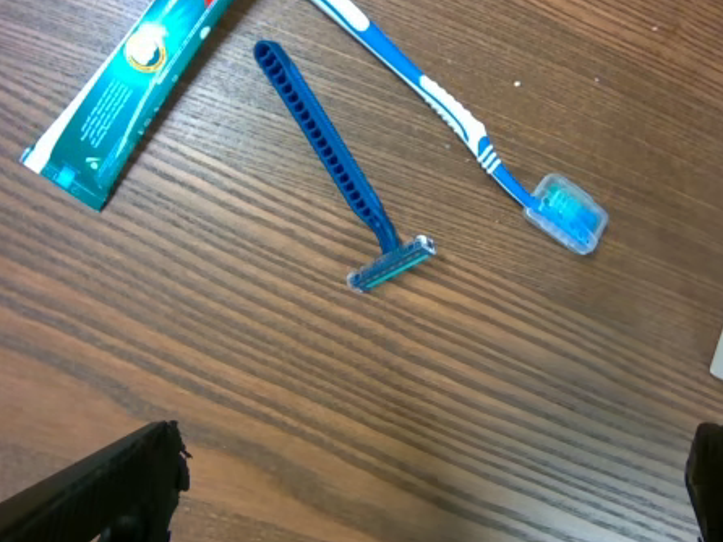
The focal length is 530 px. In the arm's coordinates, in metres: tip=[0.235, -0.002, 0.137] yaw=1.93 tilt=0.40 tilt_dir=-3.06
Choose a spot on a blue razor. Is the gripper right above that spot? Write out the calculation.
Blue razor: at (402, 255)
Spot straight below the gripper: (399, 311)
Error right in the picture: about 0.001 m
Error up in the picture: about 0.028 m
Picture right, in the arm's axes = (cos(yaw), sin(yaw)) = (cos(1.93), sin(1.93)) = (-0.352, 0.936)
Picture up, in the arm's axes = (-sin(yaw), cos(yaw)) = (-0.936, -0.352)
Move = error right * picture right + error up * picture up = 0.001 * (-0.352, 0.936) + 0.028 * (-0.936, -0.352) = (-0.027, -0.009) m
Target = tip + move = (0.235, -0.002) + (-0.027, -0.009) = (0.208, -0.011) m
Distance to move = sqrt((-0.027)^2 + (-0.009)^2) = 0.028 m
Lined up (within 0.02 m)? 0.028 >= 0.02, so no
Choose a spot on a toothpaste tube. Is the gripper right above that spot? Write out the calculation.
Toothpaste tube: at (78, 154)
Spot straight below the gripper: (399, 311)
Error right in the picture: about -0.133 m
Error up in the picture: about 0.069 m
Picture right, in the arm's axes = (cos(yaw), sin(yaw)) = (cos(1.93), sin(1.93)) = (-0.352, 0.936)
Picture up, in the arm's axes = (-sin(yaw), cos(yaw)) = (-0.936, -0.352)
Move = error right * picture right + error up * picture up = -0.133 * (-0.352, 0.936) + 0.069 * (-0.936, -0.352) = (-0.018, -0.149) m
Target = tip + move = (0.235, -0.002) + (-0.018, -0.149) = (0.217, -0.151) m
Distance to move = sqrt((-0.018)^2 + (-0.149)^2) = 0.150 m
Lined up (within 0.02 m)? 0.150 >= 0.02, so no
